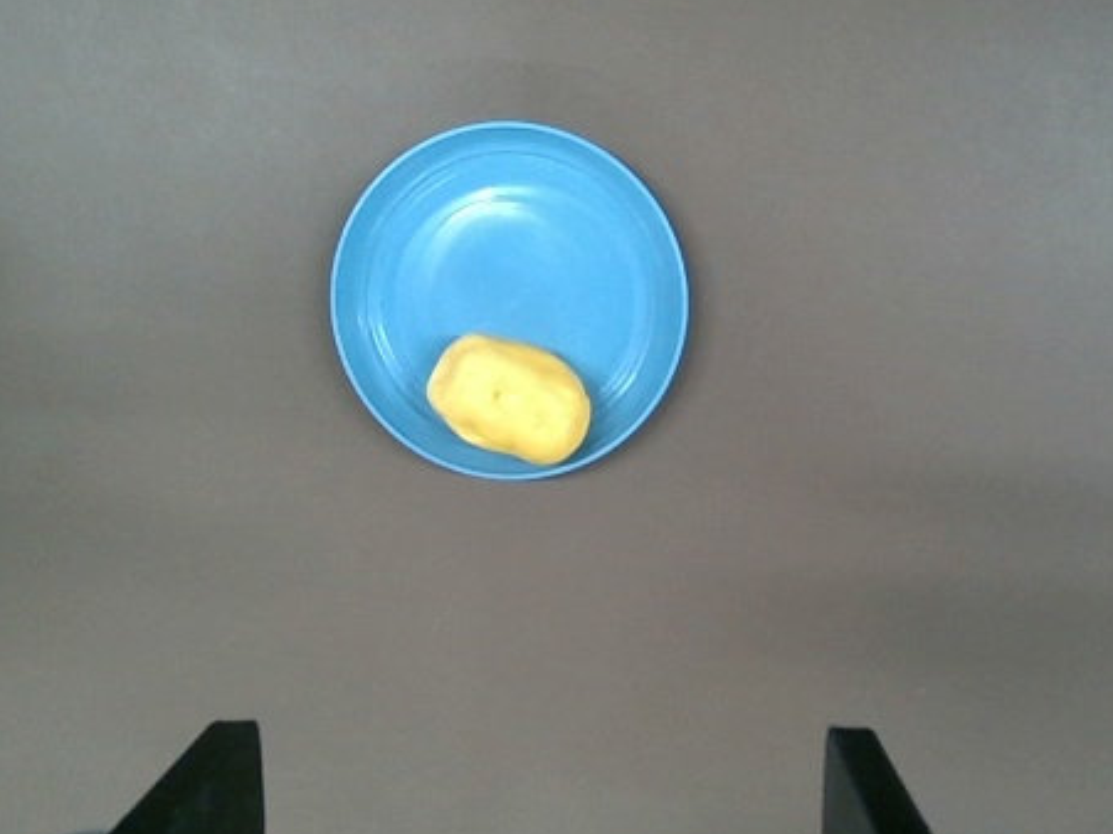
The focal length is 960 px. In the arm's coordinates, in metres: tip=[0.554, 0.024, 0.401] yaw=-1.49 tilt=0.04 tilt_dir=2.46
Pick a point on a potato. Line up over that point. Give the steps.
Potato: at (507, 398)
Where the gripper would land: (610, 402)
Gap right in the image ≈ -0.054 m
Gap up in the image ≈ 0.009 m
Image right, in the arm's axes = (cos(yaw), sin(yaw)) = (cos(-1.49), sin(-1.49)) = (0.081, -0.997)
Image up, in the arm's axes = (-sin(yaw), cos(yaw)) = (0.997, 0.081)
Move = gap right · image right + gap up · image up = -0.054 · (0.081, -0.997) + 0.009 · (0.997, 0.081) = (0.005, 0.055) m
New position = tip + move = (0.554, 0.024) + (0.005, 0.055) = (0.559, 0.079) m
Length of the move = √(0.005² + 0.055²) = 0.055 m
Lined up before the move (within 0.02 m)? 0.055 ≥ 0.02, so no
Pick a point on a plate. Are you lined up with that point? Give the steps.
Plate: at (524, 235)
Where the gripper would land: (610, 402)
Gap right in the image ≈ -0.048 m
Gap up in the image ≈ 0.095 m
Image right, in the arm's axes = (cos(yaw), sin(yaw)) = (cos(-1.49), sin(-1.49)) = (0.081, -0.997)
Image up, in the arm's axes = (-sin(yaw), cos(yaw)) = (0.997, 0.081)
Move = gap right · image right + gap up · image up = -0.048 · (0.081, -0.997) + 0.095 · (0.997, 0.081) = (0.091, 0.056) m
New position = tip + move = (0.554, 0.024) + (0.091, 0.056) = (0.645, 0.080) m
Length of the move = √(0.091² + 0.056²) = 0.107 m
Lined up (within 0.02 m)? 0.107 ≥ 0.02, so no
